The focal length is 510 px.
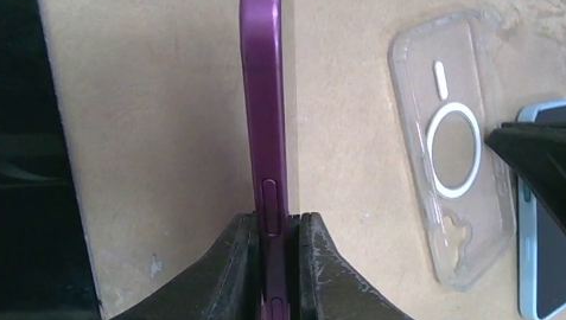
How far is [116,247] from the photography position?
183 mm

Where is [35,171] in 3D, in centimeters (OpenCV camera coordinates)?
(-7.5, 0.3, 15.8)

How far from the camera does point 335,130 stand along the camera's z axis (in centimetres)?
23.7

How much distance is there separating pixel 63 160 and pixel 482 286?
0.263 meters

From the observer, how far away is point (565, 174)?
0.868 feet

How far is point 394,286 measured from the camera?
27.1 cm

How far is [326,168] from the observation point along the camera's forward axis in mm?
236

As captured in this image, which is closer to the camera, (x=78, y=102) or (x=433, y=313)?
(x=78, y=102)

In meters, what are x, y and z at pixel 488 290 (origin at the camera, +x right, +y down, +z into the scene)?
(0.132, 0.084, 0.324)

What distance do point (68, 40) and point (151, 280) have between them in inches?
3.50

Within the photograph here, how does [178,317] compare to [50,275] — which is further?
[50,275]

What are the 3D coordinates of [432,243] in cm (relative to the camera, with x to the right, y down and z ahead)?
(8.4, 4.7, 28.5)

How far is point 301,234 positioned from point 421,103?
0.564 ft

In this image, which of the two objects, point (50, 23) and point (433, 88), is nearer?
point (50, 23)

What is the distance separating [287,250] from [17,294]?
94 millimetres

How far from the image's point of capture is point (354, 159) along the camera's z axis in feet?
0.807

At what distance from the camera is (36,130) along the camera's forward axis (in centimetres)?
15.7

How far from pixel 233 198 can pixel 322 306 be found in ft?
0.428

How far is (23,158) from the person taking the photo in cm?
15.6

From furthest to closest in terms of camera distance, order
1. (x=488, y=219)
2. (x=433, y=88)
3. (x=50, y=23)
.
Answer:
(x=488, y=219) > (x=433, y=88) > (x=50, y=23)

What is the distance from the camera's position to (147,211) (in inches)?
7.40

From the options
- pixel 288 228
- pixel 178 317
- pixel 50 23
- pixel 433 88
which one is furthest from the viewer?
pixel 433 88

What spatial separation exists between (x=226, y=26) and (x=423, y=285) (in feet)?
0.590
